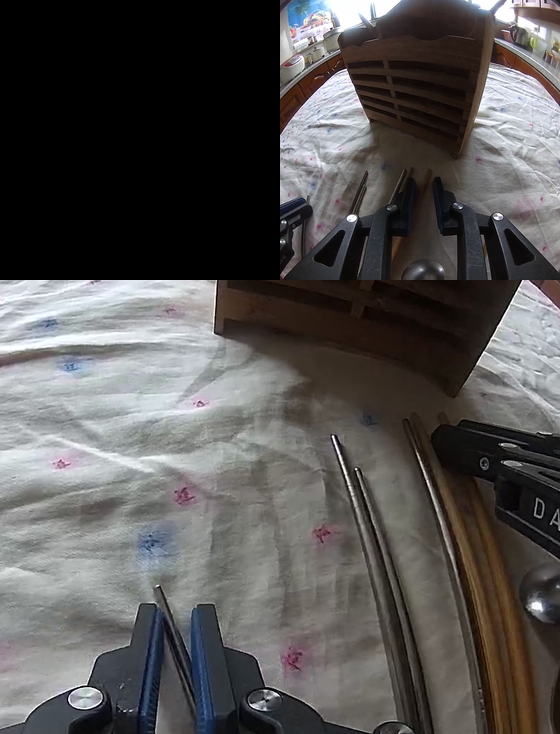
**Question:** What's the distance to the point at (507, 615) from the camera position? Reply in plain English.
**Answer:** Its depth is about 15.2 centimeters.

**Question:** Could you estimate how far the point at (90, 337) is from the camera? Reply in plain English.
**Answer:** The point at (90, 337) sits about 18.4 centimeters away.

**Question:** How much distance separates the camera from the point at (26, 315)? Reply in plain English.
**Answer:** It's about 18.5 centimeters away.

